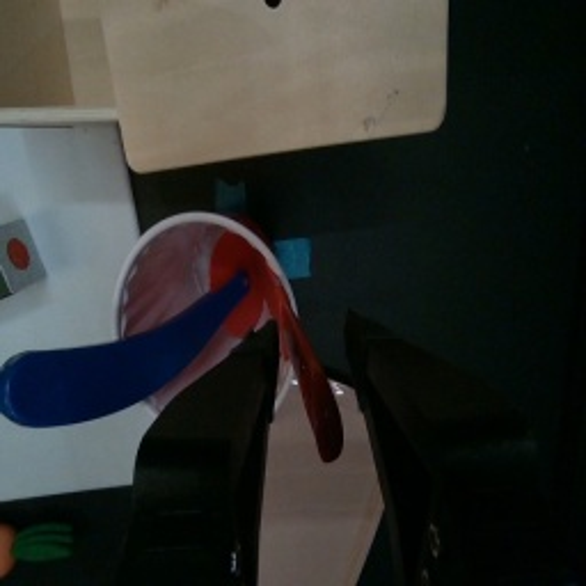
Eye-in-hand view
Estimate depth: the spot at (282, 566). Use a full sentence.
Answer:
The distance from the camera to the spot at (282, 566) is 36.6cm.
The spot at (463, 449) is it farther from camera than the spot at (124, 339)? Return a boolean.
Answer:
false
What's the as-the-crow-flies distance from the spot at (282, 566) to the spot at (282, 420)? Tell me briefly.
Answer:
Straight-line distance, the spot at (282, 566) to the spot at (282, 420): 13.2cm.
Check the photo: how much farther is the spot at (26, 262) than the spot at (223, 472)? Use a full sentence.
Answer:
Depth-wise, the spot at (26, 262) exceeds the spot at (223, 472) by 20.6cm.
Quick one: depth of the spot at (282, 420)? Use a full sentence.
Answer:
The distance from the camera to the spot at (282, 420) is 32.4cm.
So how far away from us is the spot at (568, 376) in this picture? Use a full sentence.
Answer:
From where the picture was taken, the spot at (568, 376) is about 32.0cm away.
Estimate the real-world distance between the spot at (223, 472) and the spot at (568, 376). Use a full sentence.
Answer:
The spot at (568, 376) lies at a distance from the spot at (223, 472) of about 36.3cm.
